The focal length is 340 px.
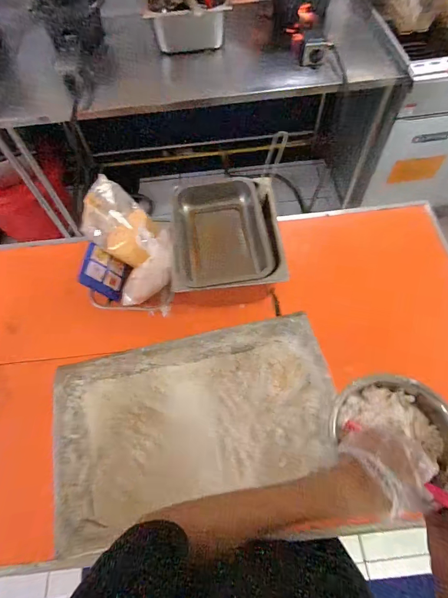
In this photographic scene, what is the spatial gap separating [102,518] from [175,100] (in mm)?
1658

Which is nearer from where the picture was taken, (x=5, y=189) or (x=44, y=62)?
(x=44, y=62)

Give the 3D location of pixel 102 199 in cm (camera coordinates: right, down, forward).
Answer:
(-29.6, -24.3, 82.6)

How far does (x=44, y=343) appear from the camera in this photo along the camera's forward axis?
3.433ft

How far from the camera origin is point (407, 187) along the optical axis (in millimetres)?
1632

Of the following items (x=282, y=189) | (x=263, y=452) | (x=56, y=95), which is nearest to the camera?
(x=263, y=452)

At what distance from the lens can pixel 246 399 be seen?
29.68 inches

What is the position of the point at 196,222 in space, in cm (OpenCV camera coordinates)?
(-7.7, -21.5, 94.4)

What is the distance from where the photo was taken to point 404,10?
134.2 centimetres

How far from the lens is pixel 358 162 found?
5.402 feet

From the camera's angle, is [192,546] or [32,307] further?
[32,307]

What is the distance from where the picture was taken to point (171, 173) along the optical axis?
1974 mm

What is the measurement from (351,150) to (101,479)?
170.2cm

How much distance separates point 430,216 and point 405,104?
56.5 centimetres

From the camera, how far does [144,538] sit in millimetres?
430

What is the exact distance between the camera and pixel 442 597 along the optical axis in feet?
1.284

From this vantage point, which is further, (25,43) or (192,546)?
(25,43)

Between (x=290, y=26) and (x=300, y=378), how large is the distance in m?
1.545

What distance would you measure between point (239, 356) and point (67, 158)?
1.369 m

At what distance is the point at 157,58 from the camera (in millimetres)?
1463

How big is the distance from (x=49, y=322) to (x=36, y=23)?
1.366 m

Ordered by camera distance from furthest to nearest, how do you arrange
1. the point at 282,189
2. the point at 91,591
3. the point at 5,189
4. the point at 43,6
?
the point at 282,189 → the point at 5,189 → the point at 43,6 → the point at 91,591

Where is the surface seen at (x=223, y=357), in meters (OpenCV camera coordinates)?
(-0.001, 0.138, 0.791)
